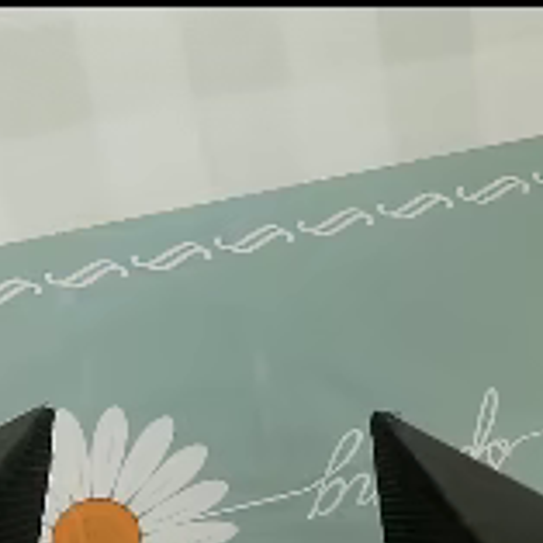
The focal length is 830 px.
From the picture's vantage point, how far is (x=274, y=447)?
0.353 m

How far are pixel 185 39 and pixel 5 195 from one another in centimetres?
9.0

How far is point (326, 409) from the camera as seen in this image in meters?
0.356

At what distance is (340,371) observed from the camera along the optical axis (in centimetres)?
35.4

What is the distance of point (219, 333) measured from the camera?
0.340 m

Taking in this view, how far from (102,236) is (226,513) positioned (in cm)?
13.1

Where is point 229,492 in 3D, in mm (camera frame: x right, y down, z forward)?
(-18, 95, 353)

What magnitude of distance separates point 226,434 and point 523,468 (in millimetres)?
139

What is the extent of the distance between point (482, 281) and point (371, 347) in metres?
0.055

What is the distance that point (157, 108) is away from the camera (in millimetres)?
319

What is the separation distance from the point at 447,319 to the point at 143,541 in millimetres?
161

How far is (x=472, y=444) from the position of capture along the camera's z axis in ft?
1.221

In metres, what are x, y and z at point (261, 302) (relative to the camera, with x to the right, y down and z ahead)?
(-0.004, 0.013, 0.341)

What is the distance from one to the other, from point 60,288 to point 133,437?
6.9 centimetres

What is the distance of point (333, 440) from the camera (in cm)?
35.9

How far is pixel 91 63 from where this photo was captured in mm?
311

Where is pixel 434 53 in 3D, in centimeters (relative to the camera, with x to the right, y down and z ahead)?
(6.4, -8.6, 33.8)

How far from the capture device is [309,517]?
0.363 m
